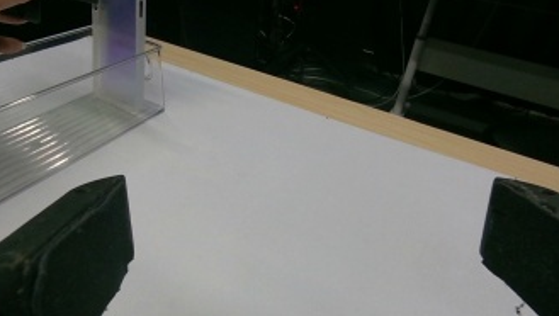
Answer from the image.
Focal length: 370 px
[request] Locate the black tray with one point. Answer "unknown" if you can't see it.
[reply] unknown
